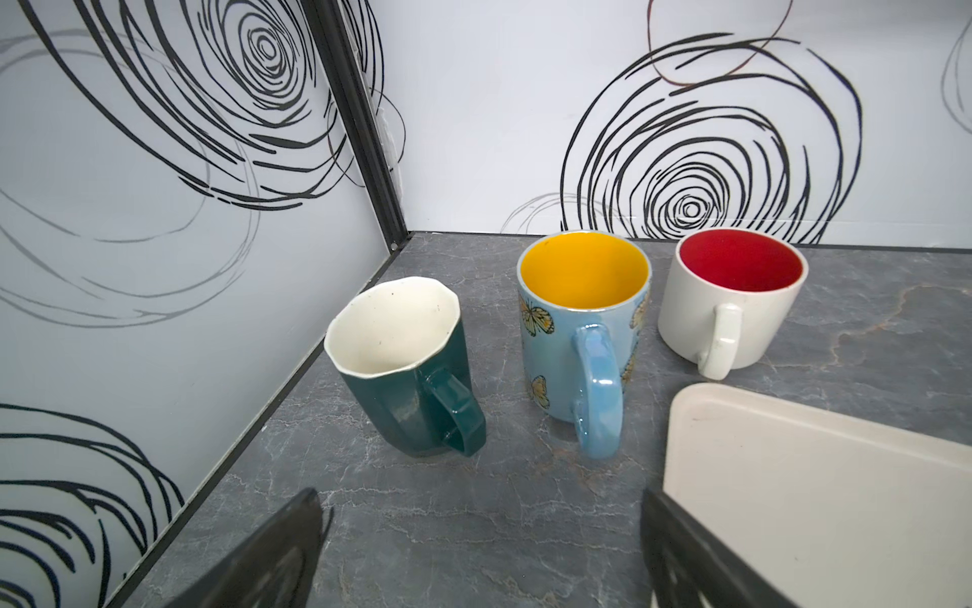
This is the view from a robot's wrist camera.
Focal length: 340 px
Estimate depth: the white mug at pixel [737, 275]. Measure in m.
0.294 meters.
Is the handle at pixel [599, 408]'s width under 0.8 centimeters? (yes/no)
No.
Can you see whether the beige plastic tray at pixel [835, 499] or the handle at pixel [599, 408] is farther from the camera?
The beige plastic tray.
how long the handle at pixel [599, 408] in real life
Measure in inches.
2.9 inches.
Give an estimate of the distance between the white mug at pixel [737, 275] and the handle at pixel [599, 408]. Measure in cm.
21.1 centimeters.
